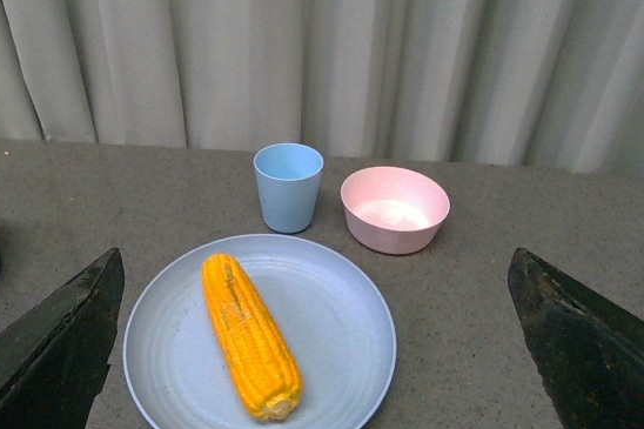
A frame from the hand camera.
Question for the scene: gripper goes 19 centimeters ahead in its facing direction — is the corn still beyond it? No.
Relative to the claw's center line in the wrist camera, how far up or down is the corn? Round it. Down by 23 centimeters.
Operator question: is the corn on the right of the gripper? No.
